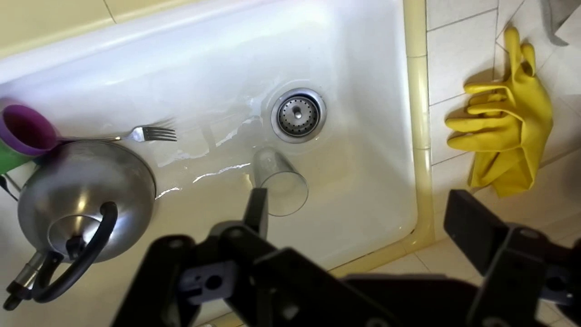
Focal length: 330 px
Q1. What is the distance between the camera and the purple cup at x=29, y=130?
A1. 50.5 cm

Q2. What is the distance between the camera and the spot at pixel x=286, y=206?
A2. 57.1 cm

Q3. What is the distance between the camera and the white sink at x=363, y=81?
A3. 58.5 cm

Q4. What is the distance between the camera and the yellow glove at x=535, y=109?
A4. 51.7 cm

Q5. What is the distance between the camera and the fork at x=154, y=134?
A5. 59.5 cm

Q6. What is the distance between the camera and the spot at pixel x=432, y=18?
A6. 44.1 cm

